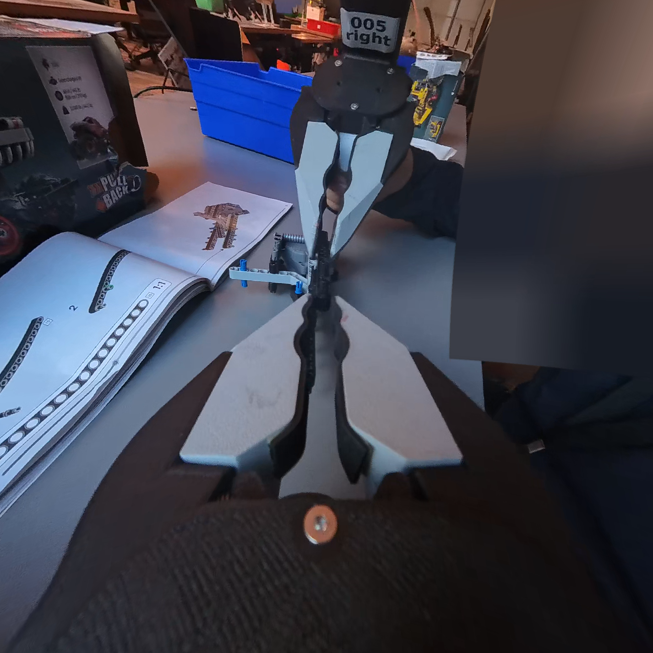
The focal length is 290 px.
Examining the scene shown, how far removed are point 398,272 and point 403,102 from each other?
15.4 centimetres

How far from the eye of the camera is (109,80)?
30.1 cm

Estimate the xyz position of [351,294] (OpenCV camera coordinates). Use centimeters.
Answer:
(2.5, -3.2, 28.3)

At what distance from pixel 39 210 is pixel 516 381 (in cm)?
52.8

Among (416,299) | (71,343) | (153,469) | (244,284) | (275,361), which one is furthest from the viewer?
(416,299)

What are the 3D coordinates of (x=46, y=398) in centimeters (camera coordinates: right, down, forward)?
(-16.2, 4.2, 16.4)

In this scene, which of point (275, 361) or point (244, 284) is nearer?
point (275, 361)

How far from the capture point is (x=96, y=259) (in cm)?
22.1

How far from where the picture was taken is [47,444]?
0.15 metres

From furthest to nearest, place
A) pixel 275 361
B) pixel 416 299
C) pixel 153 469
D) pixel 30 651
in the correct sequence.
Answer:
pixel 416 299
pixel 275 361
pixel 153 469
pixel 30 651

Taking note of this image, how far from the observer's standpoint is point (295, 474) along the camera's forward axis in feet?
0.54

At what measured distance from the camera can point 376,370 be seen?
0.290 feet

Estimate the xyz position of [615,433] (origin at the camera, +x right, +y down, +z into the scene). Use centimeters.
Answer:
(19.6, 7.3, 19.7)

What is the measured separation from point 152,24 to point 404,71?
16.116 ft

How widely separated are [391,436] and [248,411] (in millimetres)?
37

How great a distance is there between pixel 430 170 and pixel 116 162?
0.33m

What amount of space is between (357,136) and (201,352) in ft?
0.64

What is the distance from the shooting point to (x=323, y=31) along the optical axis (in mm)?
3981

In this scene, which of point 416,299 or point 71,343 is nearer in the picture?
point 71,343

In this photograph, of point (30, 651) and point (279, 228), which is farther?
point (279, 228)

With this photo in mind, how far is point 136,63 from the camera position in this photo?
363.6 centimetres

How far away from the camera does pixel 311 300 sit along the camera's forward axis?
0.13 meters

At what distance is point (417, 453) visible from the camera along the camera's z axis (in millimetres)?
65
